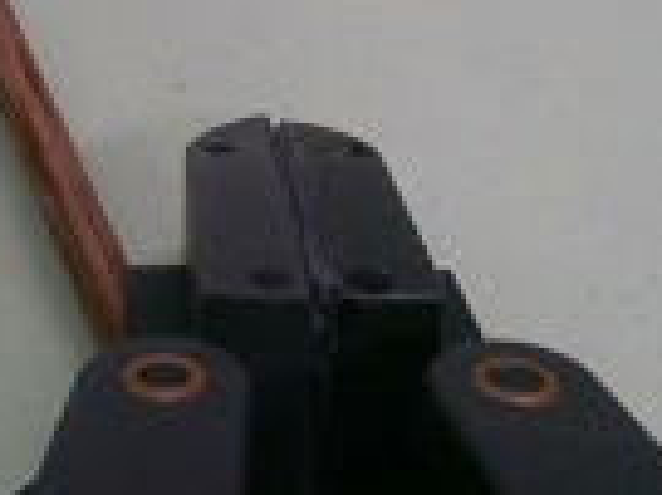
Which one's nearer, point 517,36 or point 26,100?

Point 26,100.

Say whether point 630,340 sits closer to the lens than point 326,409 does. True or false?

False.

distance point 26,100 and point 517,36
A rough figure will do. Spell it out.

Six centimetres.

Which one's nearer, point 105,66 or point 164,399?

Point 164,399.

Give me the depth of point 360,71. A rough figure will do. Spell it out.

Thirteen centimetres.

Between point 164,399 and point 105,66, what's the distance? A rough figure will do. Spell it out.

Six centimetres.

